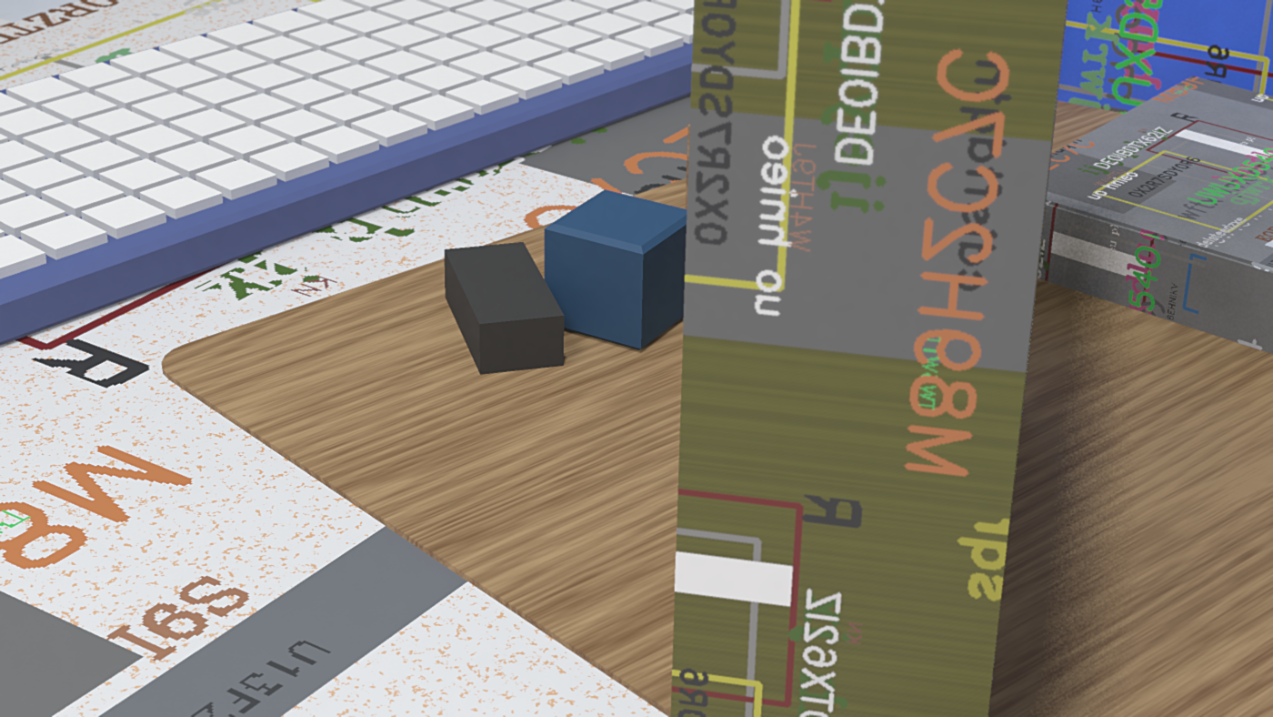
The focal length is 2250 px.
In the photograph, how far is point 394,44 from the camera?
735 mm

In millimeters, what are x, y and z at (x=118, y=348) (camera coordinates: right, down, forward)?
(-132, -2, 573)

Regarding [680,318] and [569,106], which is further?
[569,106]

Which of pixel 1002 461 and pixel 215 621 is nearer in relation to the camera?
pixel 1002 461

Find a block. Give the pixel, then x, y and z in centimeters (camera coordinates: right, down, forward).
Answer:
(504, 308), at (-3.3, -1.3, 56.3)

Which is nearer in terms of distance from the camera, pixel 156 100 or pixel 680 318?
pixel 680 318

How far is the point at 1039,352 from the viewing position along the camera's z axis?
0.578 metres

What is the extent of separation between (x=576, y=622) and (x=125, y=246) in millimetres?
199

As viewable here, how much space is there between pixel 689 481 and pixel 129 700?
129 mm

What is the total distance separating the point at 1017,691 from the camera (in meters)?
0.445

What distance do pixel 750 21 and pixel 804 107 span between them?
0.016 m

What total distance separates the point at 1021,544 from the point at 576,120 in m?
0.262

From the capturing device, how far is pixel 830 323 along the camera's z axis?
367 mm

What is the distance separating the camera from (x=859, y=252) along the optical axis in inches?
14.19

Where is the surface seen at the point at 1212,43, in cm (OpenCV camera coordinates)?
(18.2, -9.9, 71.0)

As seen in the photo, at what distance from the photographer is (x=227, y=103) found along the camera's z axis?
2.251ft

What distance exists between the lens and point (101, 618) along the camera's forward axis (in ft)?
1.523

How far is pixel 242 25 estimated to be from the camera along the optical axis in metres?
0.748
